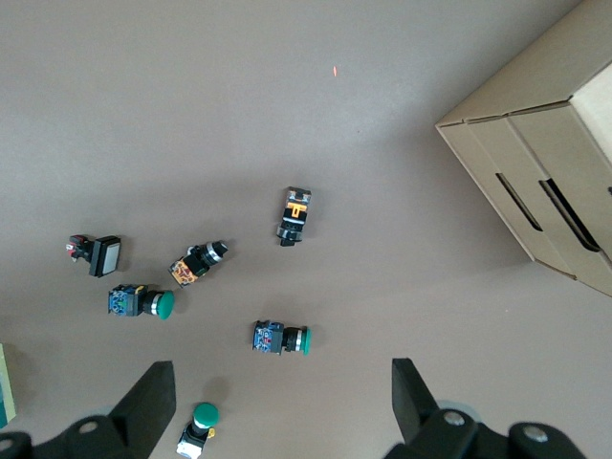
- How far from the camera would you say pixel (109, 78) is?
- about 45.8 cm
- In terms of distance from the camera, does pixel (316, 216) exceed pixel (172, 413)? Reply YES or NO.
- YES
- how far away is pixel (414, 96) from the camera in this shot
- about 47.1 cm
